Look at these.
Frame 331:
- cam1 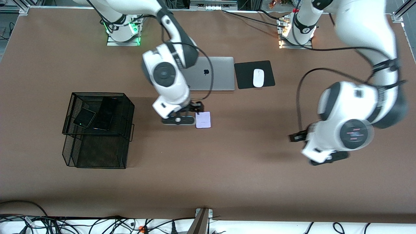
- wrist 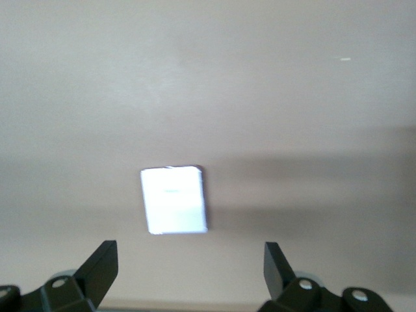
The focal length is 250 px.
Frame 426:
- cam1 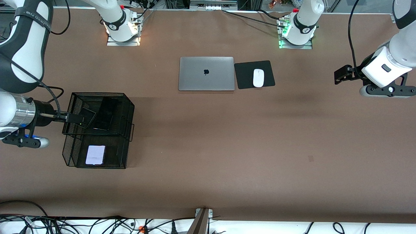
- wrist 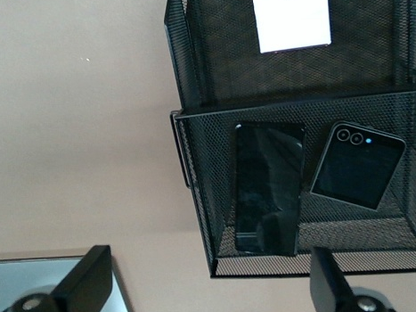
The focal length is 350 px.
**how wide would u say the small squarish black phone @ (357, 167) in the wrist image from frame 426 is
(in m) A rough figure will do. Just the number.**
0.07

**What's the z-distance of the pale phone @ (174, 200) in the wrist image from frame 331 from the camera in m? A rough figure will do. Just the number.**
0.33

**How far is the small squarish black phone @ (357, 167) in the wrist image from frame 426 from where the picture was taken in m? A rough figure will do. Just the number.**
0.34

